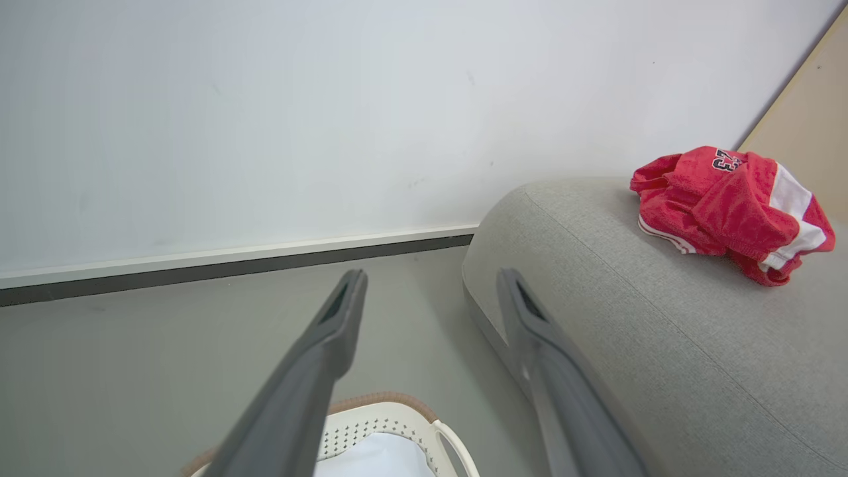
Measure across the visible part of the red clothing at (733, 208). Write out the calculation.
Actual span ≈ 13.3 cm
Endpoints: (716, 254), (755, 154)
Apparent span = √((755 − 716)² + (254 − 154)²) = 107 px
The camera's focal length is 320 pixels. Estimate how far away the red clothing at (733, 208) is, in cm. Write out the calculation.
Distance = focal length × actual span / apparent span = 320 × 13.3 / 107 = 39.8 cm
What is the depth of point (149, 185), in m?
0.501
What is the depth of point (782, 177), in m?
0.365
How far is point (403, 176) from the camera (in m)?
0.703
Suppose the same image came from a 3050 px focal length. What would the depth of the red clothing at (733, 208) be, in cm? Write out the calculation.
Distance = focal length × actual span / apparent span = 3050 × 13.3 / 107 = 379.1 cm
